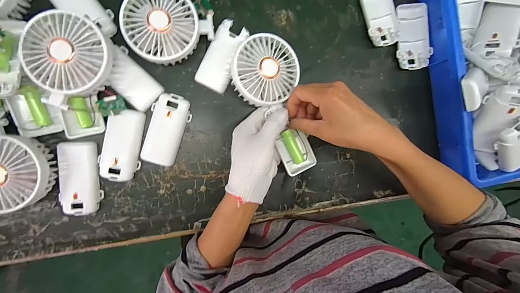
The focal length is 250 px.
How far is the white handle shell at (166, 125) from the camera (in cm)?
33.1
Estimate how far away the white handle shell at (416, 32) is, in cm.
37.2
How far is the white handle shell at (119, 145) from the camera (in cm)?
32.0
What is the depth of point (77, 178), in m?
0.31
